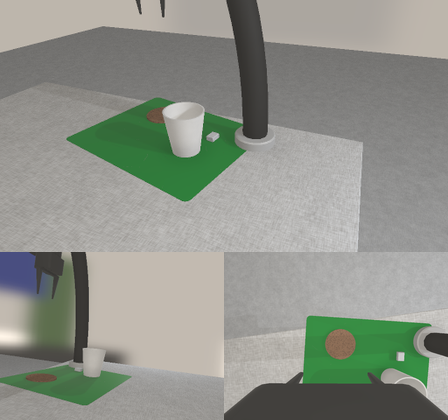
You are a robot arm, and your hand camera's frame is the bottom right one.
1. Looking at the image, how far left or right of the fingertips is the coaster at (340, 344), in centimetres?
1.4 centimetres right, approximately.
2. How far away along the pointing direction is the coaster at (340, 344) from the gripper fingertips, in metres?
That'd be 0.243 metres.
